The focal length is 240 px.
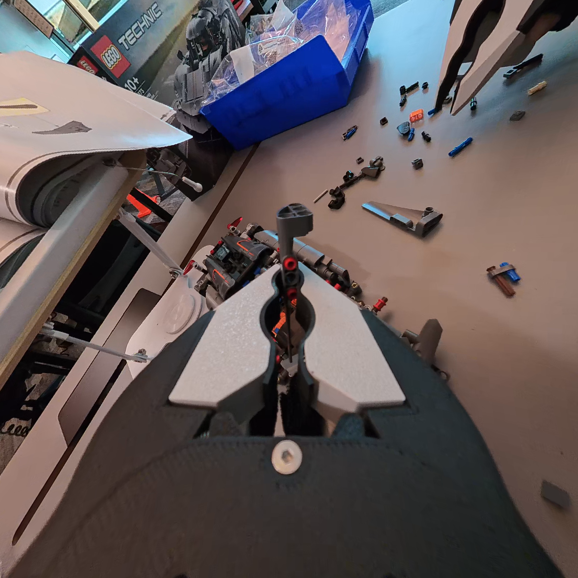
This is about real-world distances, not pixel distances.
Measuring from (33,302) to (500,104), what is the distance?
47.2cm

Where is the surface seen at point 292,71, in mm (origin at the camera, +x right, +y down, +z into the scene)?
(5, -335, 373)

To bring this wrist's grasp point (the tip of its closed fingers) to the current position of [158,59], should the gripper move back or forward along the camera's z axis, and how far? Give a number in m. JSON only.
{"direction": "forward", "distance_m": 0.272}

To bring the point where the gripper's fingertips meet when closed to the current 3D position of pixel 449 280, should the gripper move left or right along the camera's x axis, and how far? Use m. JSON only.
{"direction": "right", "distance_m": 0.131}

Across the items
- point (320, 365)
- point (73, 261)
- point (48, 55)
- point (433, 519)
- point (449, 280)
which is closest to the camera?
point (433, 519)

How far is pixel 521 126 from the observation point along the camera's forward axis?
0.228 metres

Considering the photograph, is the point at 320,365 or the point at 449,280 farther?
the point at 449,280

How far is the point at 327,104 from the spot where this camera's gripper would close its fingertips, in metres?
0.397

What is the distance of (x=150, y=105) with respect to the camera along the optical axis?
324 mm

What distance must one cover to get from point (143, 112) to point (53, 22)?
23.465ft

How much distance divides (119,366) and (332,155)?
472mm

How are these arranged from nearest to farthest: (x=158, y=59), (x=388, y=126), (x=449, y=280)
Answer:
(x=449, y=280), (x=388, y=126), (x=158, y=59)

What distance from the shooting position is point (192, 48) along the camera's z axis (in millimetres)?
471

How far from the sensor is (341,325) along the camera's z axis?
0.087 metres

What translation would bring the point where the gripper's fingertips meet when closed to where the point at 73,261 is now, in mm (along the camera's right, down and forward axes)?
(-198, -10, 71)

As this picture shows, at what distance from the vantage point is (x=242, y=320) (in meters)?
0.090

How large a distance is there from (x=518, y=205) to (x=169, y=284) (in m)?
0.472

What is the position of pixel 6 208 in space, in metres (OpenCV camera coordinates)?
(-0.210, -0.060, 0.181)

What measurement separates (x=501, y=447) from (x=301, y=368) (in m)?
0.155

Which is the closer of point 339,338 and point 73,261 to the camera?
point 339,338

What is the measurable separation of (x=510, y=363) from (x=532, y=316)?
3.6cm

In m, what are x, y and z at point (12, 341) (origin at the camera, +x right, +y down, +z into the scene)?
(-0.211, 0.040, 0.184)

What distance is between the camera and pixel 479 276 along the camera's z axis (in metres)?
0.188

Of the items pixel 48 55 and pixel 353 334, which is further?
pixel 48 55

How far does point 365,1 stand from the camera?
42.0 centimetres

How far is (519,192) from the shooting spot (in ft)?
0.663

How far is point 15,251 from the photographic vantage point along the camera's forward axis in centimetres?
18.7
